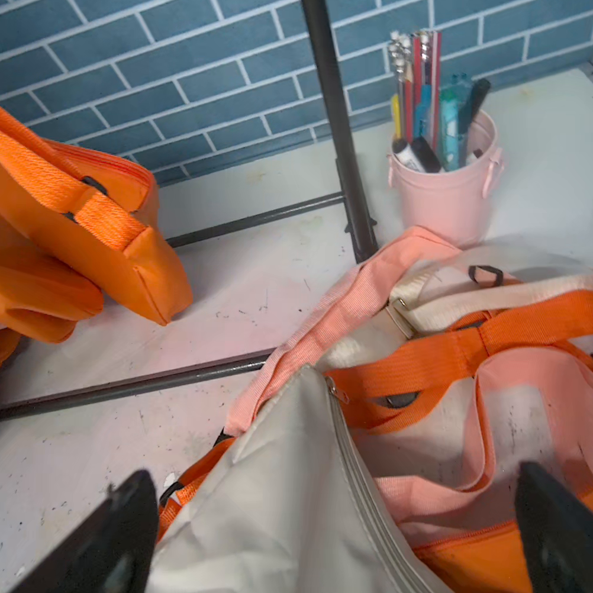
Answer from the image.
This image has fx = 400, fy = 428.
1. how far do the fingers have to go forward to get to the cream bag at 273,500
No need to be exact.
7 cm.
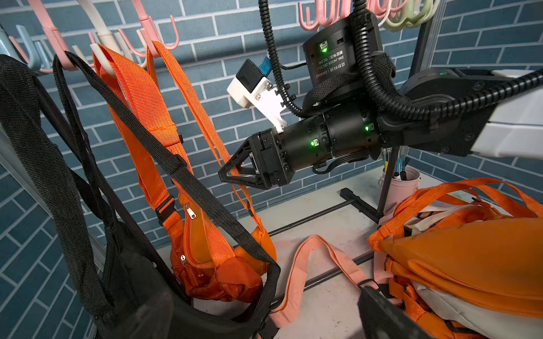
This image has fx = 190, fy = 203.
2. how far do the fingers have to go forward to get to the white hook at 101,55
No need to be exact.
19 cm.
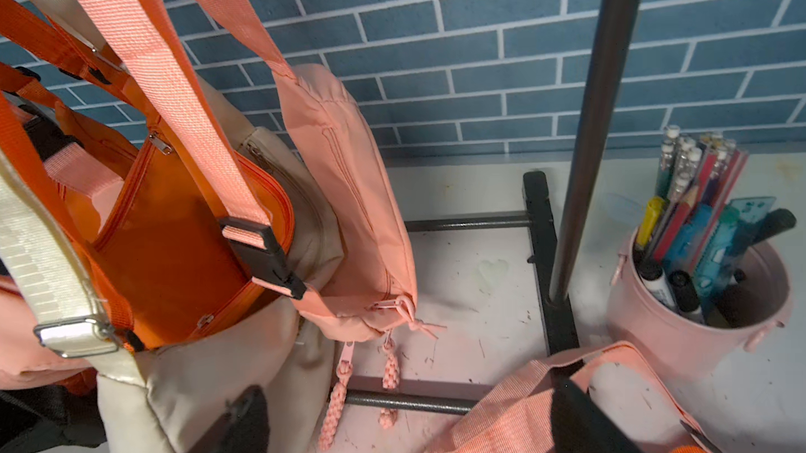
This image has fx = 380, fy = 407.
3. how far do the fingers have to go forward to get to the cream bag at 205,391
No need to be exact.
9 cm.
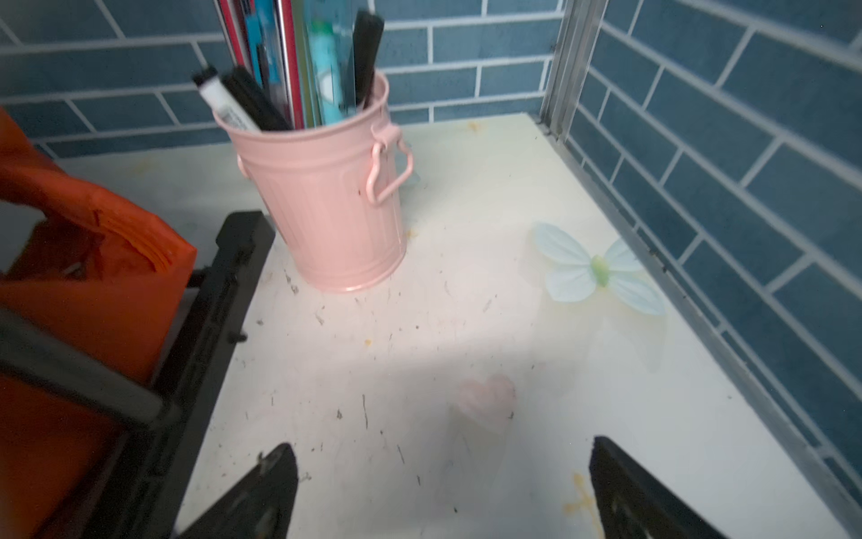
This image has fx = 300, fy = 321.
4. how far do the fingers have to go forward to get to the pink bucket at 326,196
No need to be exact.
11 cm.
